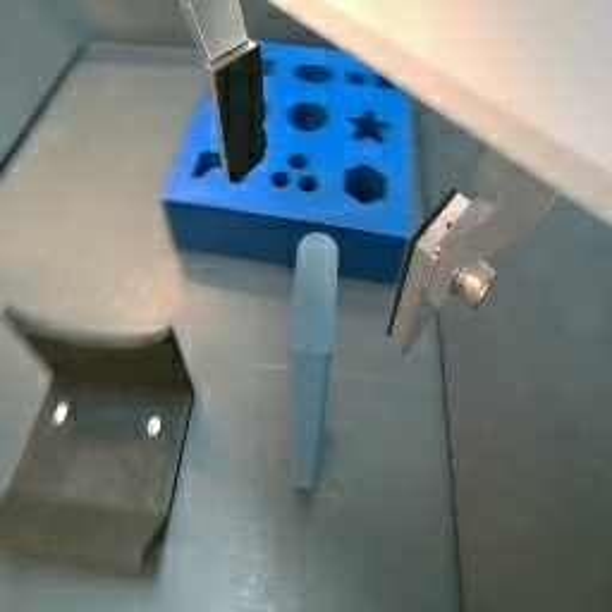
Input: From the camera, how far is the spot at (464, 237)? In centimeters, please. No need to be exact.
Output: About 10cm.
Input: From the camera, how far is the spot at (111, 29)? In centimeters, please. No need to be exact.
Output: About 55cm.
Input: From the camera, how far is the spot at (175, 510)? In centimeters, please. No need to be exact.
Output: About 27cm.
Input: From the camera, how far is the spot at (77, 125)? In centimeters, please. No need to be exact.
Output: About 47cm.
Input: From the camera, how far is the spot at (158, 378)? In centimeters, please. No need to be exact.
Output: About 29cm.
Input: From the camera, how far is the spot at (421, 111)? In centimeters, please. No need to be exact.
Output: About 48cm.
